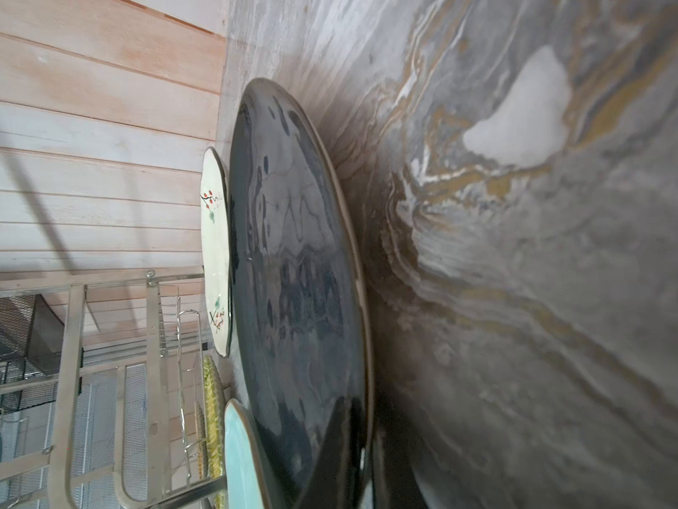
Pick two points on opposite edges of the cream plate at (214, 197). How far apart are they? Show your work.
Physical size ≈ 20.6 cm
Edge pixels: (212, 147), (218, 352)
Apparent size = √((218 - 212)² + (352 - 147)²) = 205 px
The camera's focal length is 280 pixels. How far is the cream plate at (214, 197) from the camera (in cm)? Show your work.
Depth = focal length × physical size / apparent size = 280 × 20.6 / 205 = 28.1 cm
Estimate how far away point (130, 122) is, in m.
0.365
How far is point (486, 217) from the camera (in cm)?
6.4
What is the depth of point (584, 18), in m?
0.048
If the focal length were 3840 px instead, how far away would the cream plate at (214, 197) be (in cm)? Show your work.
Depth = focal length × physical size / apparent size = 3840 × 20.6 / 205 = 385.9 cm
